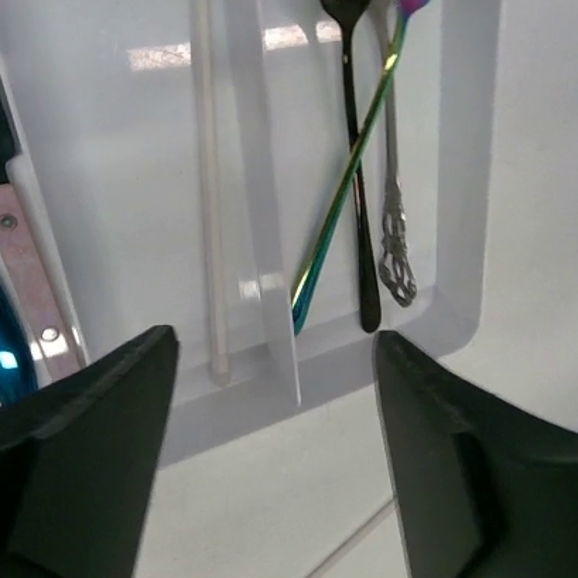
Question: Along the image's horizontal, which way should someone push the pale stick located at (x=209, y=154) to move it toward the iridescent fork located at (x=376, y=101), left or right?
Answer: right

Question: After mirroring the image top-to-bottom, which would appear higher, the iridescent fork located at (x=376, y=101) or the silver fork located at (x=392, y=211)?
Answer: the silver fork

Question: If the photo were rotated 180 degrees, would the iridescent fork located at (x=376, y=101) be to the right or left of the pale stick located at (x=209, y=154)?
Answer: left

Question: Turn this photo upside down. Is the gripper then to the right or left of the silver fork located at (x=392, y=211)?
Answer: right

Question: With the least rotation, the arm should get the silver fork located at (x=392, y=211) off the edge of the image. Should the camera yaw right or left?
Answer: left

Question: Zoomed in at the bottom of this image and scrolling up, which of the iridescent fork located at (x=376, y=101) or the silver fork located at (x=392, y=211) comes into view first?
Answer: the silver fork

